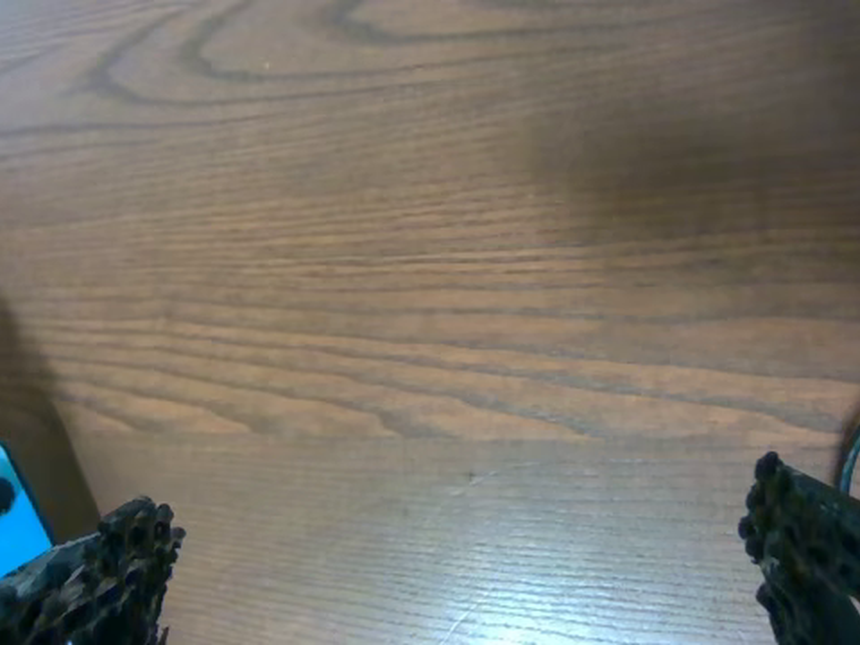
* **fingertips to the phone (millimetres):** 340
